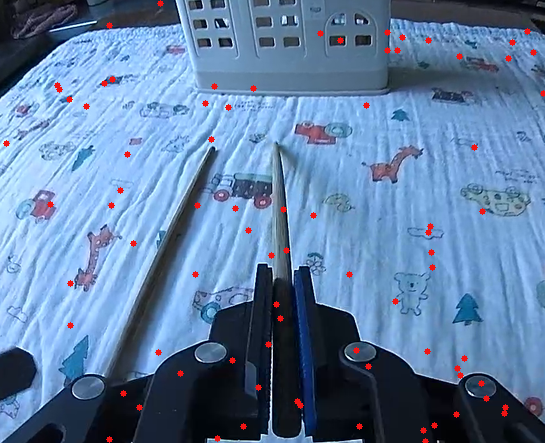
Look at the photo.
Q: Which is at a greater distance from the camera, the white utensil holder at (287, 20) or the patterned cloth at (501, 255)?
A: white utensil holder
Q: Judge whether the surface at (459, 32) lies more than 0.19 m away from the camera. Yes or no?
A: Yes.
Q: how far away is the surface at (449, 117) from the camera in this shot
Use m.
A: 0.304
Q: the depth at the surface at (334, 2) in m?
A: 0.279
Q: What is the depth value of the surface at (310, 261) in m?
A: 0.224
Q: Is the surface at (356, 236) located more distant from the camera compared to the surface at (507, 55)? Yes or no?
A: No.
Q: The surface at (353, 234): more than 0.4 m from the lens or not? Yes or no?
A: No.
